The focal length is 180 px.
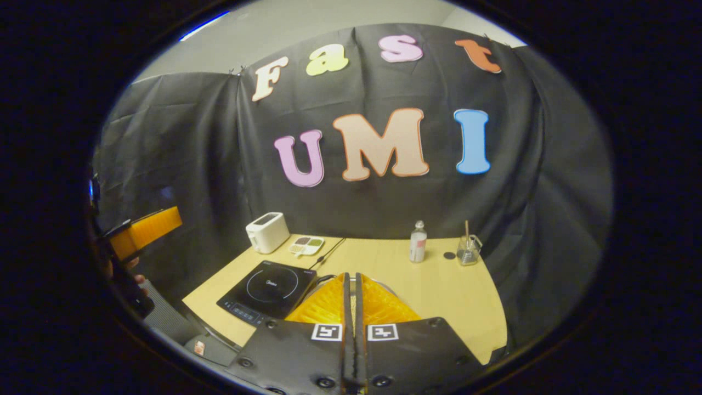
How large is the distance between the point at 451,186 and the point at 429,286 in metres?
0.473

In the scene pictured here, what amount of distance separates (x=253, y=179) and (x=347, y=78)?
79.2 centimetres

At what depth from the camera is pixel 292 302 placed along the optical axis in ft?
1.356

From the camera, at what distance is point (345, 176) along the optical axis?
0.781 meters

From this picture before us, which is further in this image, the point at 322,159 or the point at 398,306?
the point at 322,159

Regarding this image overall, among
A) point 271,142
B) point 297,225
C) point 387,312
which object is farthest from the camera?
point 297,225

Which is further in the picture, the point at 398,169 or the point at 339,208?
the point at 339,208

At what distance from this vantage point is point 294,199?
2.890 ft

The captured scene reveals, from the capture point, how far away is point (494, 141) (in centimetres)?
54.5

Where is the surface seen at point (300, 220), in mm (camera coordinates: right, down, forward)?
(-278, 115, 919)

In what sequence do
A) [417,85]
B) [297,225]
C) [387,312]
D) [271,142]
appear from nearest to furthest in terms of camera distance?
[387,312] < [417,85] < [271,142] < [297,225]

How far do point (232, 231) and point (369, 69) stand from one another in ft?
3.967

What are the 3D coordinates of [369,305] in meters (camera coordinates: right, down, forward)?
(0.011, 0.073, 0.091)

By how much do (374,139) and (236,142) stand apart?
33.64 inches

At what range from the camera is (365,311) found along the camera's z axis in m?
0.084

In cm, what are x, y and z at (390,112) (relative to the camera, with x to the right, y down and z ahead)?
(16.1, -42.4, 63.7)

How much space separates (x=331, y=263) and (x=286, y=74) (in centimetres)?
111.0

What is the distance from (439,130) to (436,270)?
0.635m

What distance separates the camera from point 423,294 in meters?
0.462

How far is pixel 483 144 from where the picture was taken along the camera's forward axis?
0.569 meters

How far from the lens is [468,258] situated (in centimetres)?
53.4

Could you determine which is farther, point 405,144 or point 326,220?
point 326,220

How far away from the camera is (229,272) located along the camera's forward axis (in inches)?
22.94
